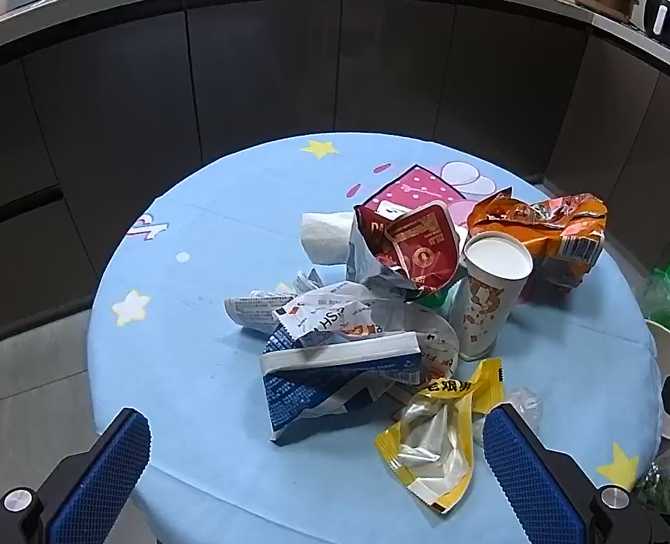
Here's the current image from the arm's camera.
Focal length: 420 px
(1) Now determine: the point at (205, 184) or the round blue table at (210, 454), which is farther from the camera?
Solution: point at (205, 184)
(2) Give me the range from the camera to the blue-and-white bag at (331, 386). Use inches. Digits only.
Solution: 10
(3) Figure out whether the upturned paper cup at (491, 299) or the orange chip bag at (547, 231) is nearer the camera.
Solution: upturned paper cup
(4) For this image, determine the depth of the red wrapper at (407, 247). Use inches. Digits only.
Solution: 12
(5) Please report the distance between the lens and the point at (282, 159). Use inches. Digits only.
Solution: 20
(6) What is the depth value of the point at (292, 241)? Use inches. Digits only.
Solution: 16
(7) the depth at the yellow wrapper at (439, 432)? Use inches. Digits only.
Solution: 10
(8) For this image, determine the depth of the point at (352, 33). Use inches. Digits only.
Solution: 34
